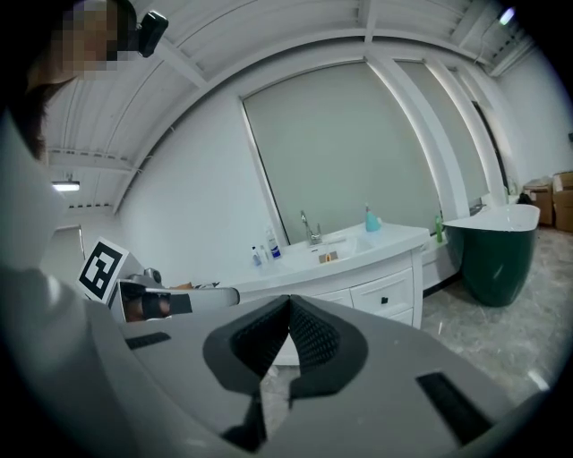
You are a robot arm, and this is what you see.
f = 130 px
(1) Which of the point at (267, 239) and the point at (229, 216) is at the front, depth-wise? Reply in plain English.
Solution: Depth-wise, of the point at (267, 239) and the point at (229, 216), the nearer is the point at (267, 239).
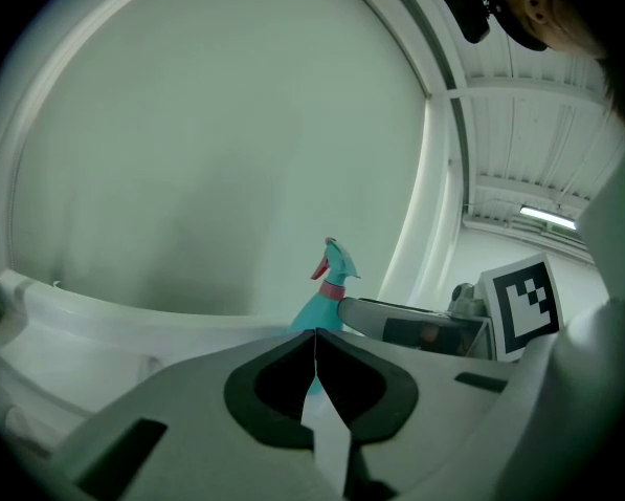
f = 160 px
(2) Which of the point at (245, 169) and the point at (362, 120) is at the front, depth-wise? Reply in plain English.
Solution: Depth-wise, of the point at (245, 169) and the point at (362, 120), the nearer is the point at (245, 169).
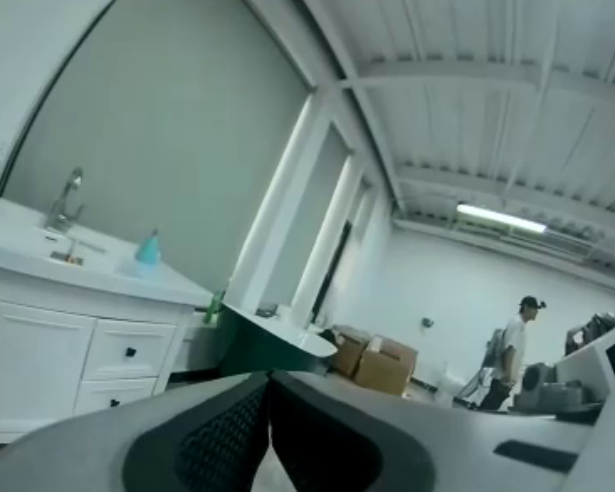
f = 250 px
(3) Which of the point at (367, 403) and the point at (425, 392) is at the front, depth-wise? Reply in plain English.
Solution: Depth-wise, of the point at (367, 403) and the point at (425, 392), the nearer is the point at (367, 403).
